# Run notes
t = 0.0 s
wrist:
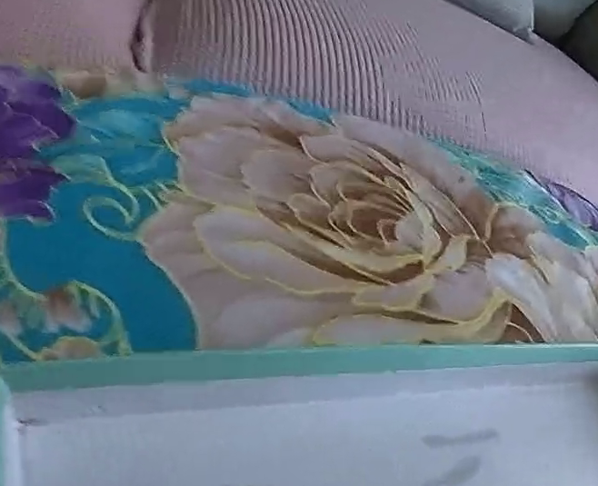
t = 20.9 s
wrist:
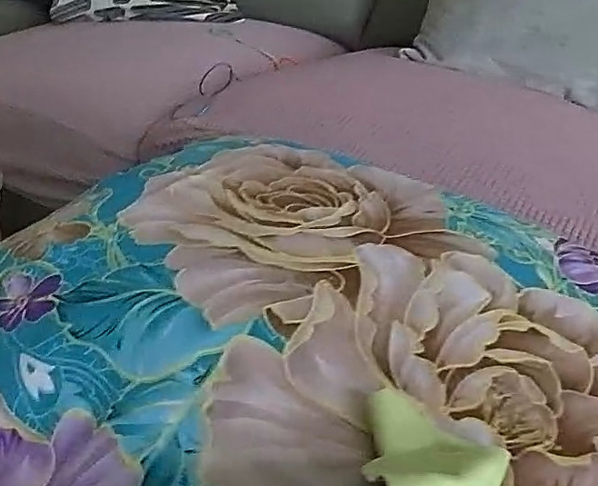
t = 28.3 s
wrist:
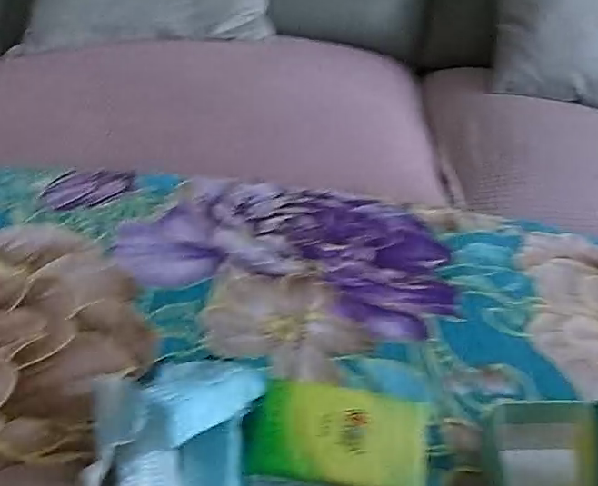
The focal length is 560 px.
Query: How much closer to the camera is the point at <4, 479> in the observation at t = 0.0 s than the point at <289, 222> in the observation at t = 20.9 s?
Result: 25.8 centimeters
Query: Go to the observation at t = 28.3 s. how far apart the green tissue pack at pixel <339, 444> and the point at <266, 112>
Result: 40.1 centimeters
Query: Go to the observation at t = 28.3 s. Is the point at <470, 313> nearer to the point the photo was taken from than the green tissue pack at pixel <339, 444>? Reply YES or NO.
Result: NO
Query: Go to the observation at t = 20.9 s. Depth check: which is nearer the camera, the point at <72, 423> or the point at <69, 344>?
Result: The point at <72, 423>
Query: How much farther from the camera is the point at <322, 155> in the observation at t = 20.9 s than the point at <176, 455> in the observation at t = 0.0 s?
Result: 32.6 centimeters
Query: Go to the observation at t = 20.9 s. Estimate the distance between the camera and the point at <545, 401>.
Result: 25.2 centimeters
